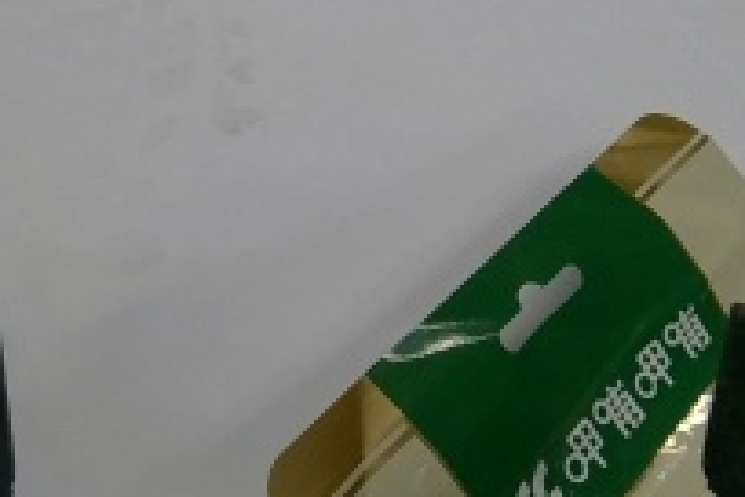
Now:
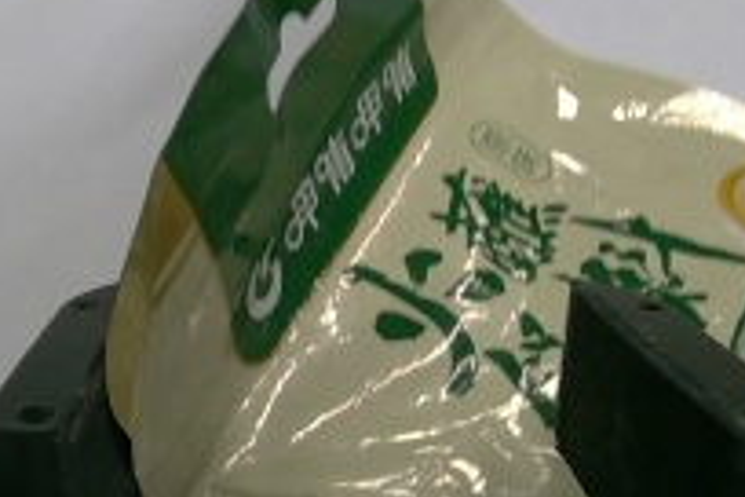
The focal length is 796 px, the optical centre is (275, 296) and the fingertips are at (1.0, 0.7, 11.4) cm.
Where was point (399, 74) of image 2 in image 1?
[688, 334]
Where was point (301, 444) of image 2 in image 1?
out of view
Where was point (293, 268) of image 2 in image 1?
out of view
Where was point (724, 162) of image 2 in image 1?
out of view
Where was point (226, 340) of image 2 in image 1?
out of view
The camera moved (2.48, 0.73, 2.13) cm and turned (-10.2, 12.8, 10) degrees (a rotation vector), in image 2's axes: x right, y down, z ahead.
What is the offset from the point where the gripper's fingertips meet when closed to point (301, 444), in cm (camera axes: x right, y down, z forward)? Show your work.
Same point in image 1: out of view, so can't triangulate
Depth by eye ≈ 12.9 cm
Right of the camera = (x - centre x) × depth / focal length = (301 - 275) × 12.9 / 796 = 0.4 cm
Down from the camera = (y - centre y) × depth / focal length = (444 - 296) × 12.9 / 796 = 2.4 cm
From the fingertips = (right, down, depth) - fingertips = (0.4, 2.4, 12.9) - (1.0, 0.7, 11.4) = (-0.6, 1.7, 1.5) cm
Between the fingers? no
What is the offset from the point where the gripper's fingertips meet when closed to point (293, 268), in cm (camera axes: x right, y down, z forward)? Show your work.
Same point in image 1: out of view, so can't triangulate
Depth by eye ≈ 13.2 cm
Right of the camera = (x - centre x) × depth / focal length = (293 - 275) × 13.2 / 796 = 0.3 cm
Down from the camera = (y - centre y) × depth / focal length = (268 - 296) × 13.2 / 796 = -0.5 cm
From the fingertips = (right, down, depth) - fingertips = (0.3, -0.5, 13.2) - (1.0, 0.7, 11.4) = (-0.7, -1.2, 1.8) cm
Between the fingers? no
